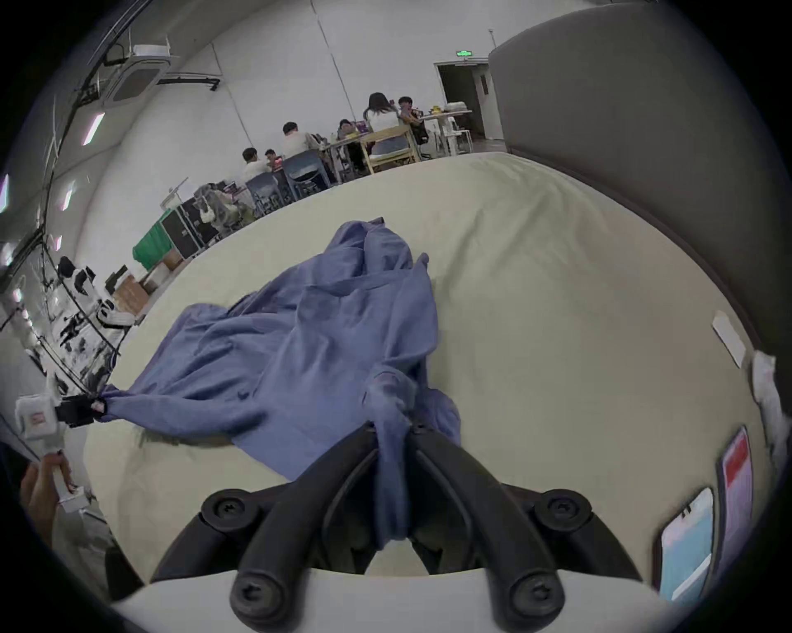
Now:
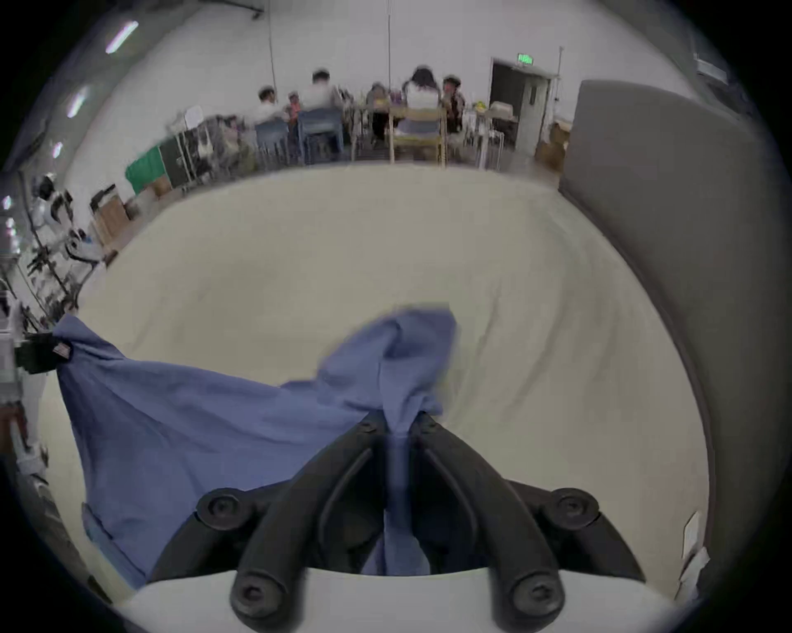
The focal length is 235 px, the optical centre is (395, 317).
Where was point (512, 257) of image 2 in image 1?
[453, 194]
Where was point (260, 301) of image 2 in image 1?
[290, 263]
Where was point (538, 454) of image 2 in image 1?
[480, 268]
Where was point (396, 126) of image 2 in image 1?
[370, 152]
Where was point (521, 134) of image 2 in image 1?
[486, 123]
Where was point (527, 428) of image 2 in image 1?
[467, 258]
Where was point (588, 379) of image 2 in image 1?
[517, 230]
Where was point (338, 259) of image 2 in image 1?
[337, 230]
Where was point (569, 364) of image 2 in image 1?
[498, 226]
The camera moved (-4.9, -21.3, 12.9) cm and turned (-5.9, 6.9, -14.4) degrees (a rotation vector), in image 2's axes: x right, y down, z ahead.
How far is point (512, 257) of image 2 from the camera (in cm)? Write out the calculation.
Match in image 1: (453, 194)
Lens distortion: too large to triangulate
Depth ≈ 38.0 cm
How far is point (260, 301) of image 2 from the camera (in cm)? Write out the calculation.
Match in image 1: (290, 263)
Lens distortion: too large to triangulate
Depth ≈ 32.0 cm
